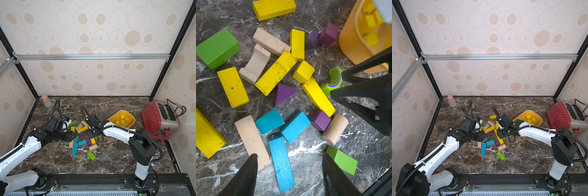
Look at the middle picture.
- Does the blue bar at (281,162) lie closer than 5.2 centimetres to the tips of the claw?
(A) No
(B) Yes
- A
